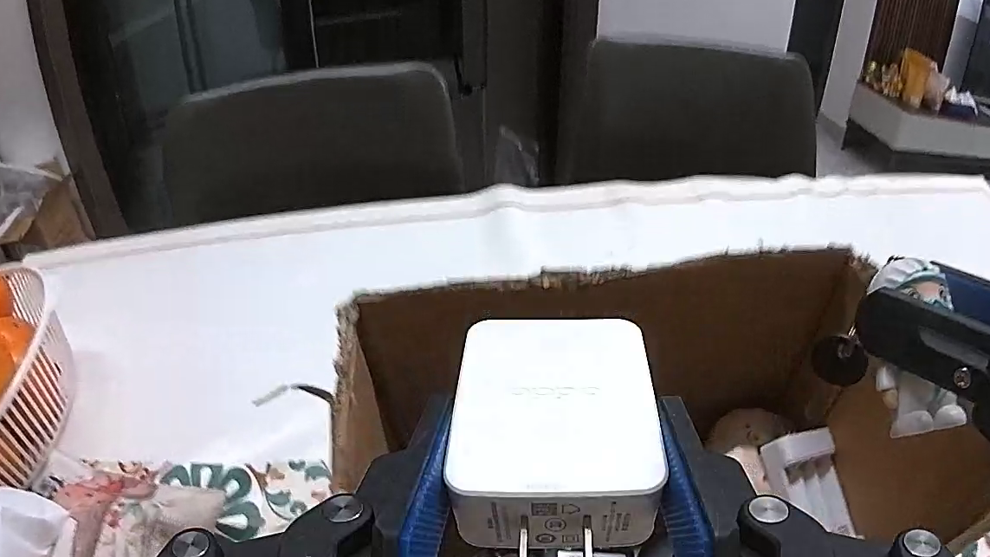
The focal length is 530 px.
shallower of the white charger near (553, 454) and the cardboard box near (731, 329) = the white charger
the white charger near (553, 454) aperture needed = 42 millimetres
the cardboard box near (731, 329) to the white charger near (553, 454) straight line = 170 millimetres
